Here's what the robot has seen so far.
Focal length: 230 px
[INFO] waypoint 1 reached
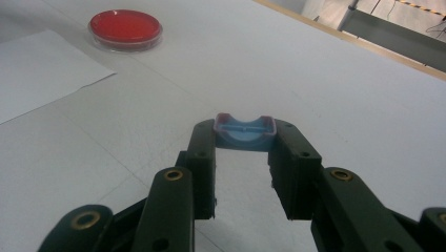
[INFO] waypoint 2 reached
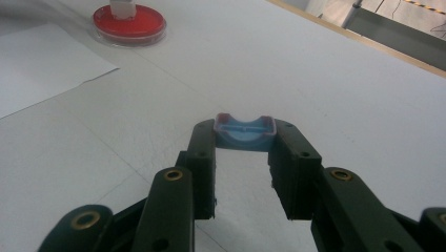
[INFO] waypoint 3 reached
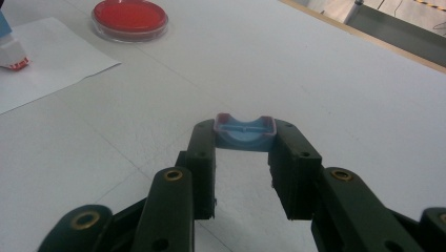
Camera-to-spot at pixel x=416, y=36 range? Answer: 1.315m.
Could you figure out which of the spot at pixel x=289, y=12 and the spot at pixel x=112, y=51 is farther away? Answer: The spot at pixel x=289, y=12.
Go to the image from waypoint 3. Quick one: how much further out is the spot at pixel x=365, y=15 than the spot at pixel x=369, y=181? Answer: 1.228m.
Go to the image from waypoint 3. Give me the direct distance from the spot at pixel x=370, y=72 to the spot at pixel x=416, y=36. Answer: 1.458m.
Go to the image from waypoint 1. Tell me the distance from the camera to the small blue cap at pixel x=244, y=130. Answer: 0.083m.
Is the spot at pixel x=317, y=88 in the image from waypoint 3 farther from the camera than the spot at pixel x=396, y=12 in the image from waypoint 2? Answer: Nope.
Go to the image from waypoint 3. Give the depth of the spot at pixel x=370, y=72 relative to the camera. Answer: 0.292m.
